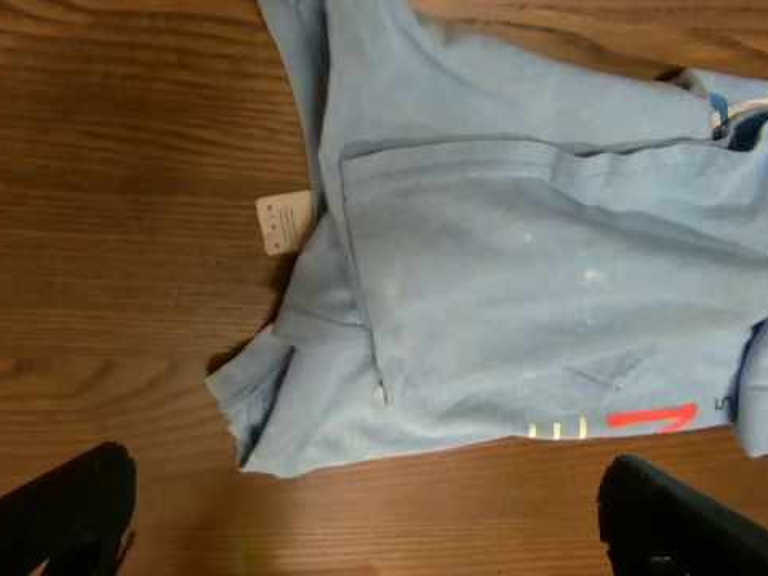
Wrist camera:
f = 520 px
Input: A hand reaching in from which edge of the photo is less likely to knock the light blue T-shirt at (535, 290), left or right?
Output: Left.
Input: Splitting the photo down the middle, which half would be wrong to throw away if the part of the light blue T-shirt at (535, 290) is needed, left or right?
Output: Right.
